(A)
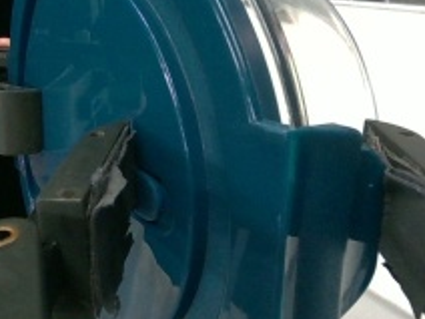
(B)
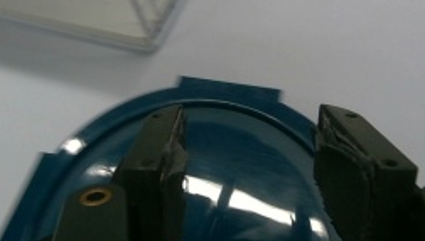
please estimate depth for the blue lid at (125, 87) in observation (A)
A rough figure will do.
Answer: approx. 10 cm
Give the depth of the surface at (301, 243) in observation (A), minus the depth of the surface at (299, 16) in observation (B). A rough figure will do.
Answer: -21 cm
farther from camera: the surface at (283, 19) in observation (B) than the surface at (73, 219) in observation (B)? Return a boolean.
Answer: true
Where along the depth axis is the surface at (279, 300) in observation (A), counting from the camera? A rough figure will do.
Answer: approx. 7 cm
